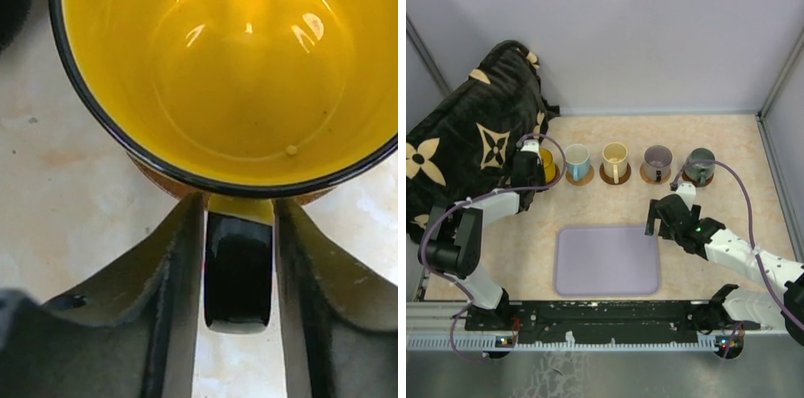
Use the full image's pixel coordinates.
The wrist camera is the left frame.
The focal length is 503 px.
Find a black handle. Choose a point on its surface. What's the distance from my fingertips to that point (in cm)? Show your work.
Where the fingertips would meet: pixel (239, 209), depth: about 14.9 cm
Black handle: pixel (239, 272), depth: about 11.0 cm
Ahead = object depth - fingertip depth = 11.0 - 14.9 = -3.9 cm
Right of the fingertips: about 0.0 cm
Down from the fingertips: about 0.9 cm
Distance = sqrt(ahead^2 + right^2 + down^2) = sqrt((-3.9)^2 + 0.0^2 + 0.9^2) = 4.0 cm
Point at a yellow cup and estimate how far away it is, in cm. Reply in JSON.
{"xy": [256, 3], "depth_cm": 17.7}
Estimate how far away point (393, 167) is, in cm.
19.3
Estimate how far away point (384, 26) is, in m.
0.140
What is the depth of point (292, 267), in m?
0.100
